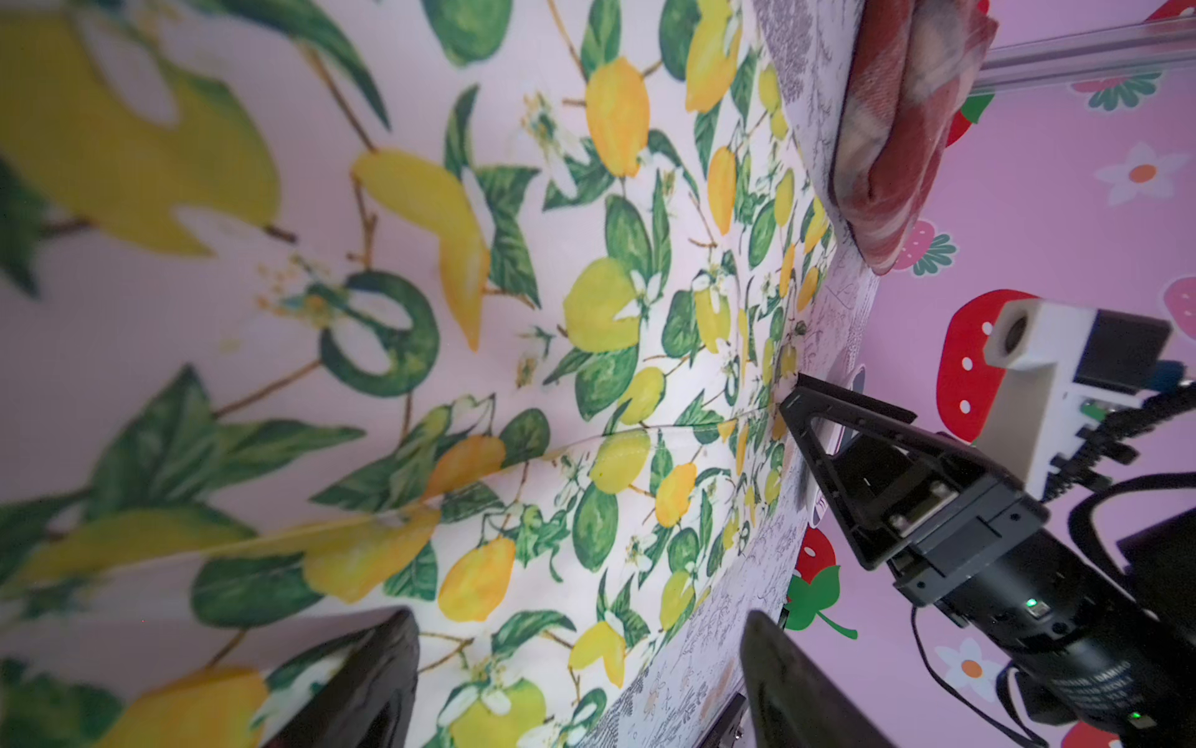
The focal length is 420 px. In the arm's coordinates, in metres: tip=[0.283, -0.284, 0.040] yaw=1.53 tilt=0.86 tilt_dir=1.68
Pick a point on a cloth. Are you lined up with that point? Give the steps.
Cloth: at (924, 42)
Going straight down, the gripper lands at: (512, 583)
Offset right in the picture ≈ 0.289 m
Offset up in the picture ≈ 0.174 m
Picture right, in the arm's axes = (cos(yaw), sin(yaw)) = (cos(1.53), sin(1.53)) = (0.041, 0.999)
Picture up, in the arm's axes = (-sin(yaw), cos(yaw)) = (-0.999, 0.041)
Move = offset right × picture right + offset up × picture up = 0.289 × (0.041, 0.999) + 0.174 × (-0.999, 0.041) = (-0.162, 0.296) m
New position = tip + move = (0.283, -0.284) + (-0.162, 0.296) = (0.121, 0.012) m
Distance to move = √((-0.162)² + 0.296²) = 0.337 m
Lined up (within 0.02 m)? 0.337 ≥ 0.02, so no
